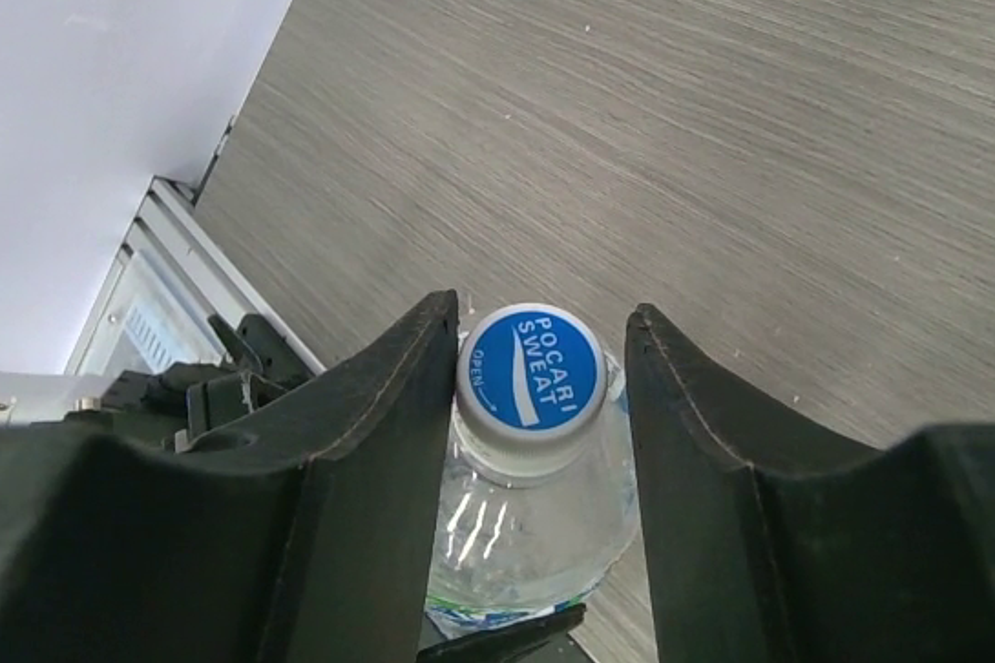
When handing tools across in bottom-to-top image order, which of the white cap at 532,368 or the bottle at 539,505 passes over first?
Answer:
the bottle
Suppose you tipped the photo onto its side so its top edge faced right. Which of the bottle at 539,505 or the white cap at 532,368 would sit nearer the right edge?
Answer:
the white cap
